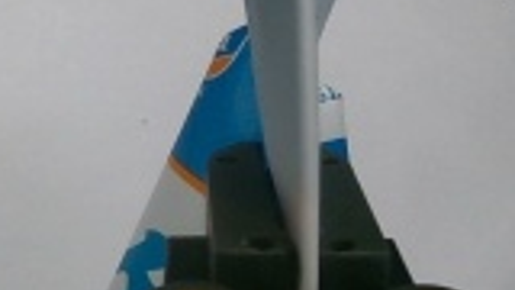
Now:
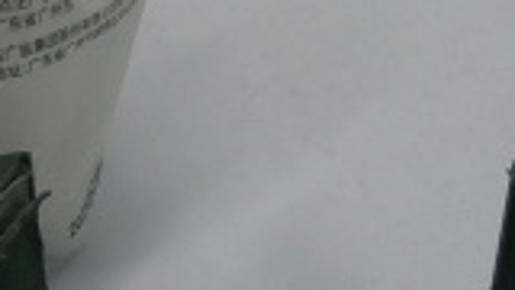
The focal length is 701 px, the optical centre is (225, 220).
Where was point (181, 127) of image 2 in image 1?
out of view
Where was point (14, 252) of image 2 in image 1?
on the gripper
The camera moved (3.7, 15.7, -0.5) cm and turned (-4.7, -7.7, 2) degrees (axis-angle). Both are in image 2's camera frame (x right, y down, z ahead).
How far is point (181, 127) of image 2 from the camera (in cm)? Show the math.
Match in image 1: out of view, so can't triangulate
Depth by eye: about 17.7 cm
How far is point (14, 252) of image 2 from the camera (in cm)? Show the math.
Match in image 1: it moves with the camera, so can't triangulate
Depth by eye: about 8.7 cm
